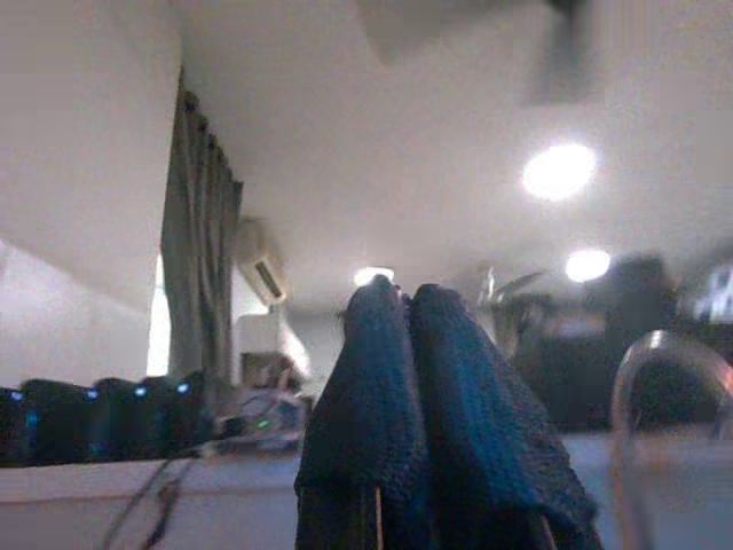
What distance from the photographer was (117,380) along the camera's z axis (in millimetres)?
704

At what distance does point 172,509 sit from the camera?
0.56 meters

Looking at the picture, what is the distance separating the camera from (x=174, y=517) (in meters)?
0.56

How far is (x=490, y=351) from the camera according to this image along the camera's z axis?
7.2cm

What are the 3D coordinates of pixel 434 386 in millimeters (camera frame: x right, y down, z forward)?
(10, 16, 67)

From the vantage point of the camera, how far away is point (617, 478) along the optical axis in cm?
55.8

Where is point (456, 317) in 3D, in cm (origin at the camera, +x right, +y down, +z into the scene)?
(1.6, 0.7, 7.8)

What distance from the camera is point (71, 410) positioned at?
2.289 ft

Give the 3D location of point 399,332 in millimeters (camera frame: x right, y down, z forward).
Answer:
(6, 9, 73)

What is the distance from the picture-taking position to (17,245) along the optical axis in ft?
2.72

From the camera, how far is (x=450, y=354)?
7.0 cm

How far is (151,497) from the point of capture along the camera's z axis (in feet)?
1.85
